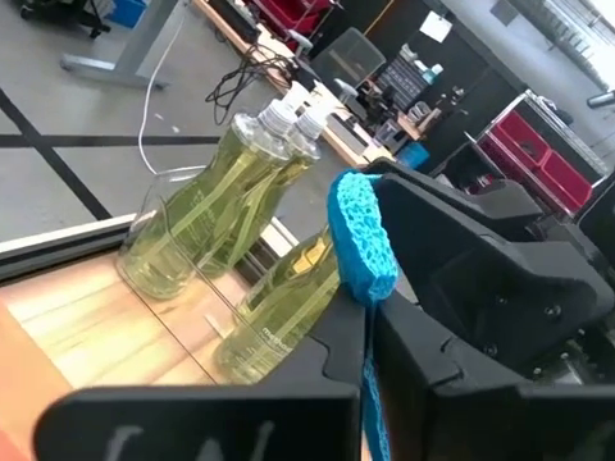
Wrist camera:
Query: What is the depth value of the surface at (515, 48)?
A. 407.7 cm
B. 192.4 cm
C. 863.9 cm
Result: A
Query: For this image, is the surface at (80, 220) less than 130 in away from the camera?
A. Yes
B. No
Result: A
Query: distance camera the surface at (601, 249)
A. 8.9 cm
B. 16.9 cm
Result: B
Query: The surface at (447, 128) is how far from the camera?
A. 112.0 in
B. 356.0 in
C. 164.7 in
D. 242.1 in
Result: C
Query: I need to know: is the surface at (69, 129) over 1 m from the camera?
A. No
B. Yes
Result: B
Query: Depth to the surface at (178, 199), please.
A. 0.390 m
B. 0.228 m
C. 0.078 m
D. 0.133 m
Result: A
